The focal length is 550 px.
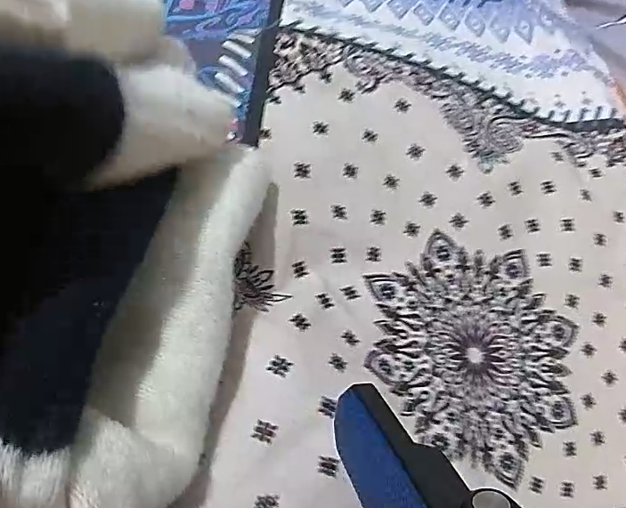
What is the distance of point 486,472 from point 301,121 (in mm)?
163

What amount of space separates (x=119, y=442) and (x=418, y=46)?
0.843 ft

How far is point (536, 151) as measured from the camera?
0.863ft

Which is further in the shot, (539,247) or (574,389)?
(539,247)

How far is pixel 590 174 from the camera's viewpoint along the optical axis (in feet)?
0.863

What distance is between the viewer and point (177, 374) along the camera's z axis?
0.450ft

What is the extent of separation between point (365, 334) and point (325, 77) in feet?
0.393

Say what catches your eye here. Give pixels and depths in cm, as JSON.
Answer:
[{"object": "sweater", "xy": [119, 448], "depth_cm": 11.6}, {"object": "bedspread", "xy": [467, 235], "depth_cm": 24.0}]

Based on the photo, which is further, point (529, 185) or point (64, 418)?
point (529, 185)

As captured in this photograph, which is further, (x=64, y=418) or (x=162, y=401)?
(x=162, y=401)

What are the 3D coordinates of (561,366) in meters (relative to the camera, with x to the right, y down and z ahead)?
(0.112, 0.047, 0.222)

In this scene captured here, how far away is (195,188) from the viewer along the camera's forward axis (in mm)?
165

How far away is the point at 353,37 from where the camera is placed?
0.271 m

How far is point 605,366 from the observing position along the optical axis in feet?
0.731

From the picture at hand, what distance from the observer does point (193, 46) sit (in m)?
0.245

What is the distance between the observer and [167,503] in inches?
5.00

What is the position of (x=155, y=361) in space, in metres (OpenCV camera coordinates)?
(-0.040, 0.028, 0.136)

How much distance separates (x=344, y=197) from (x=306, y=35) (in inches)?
3.52
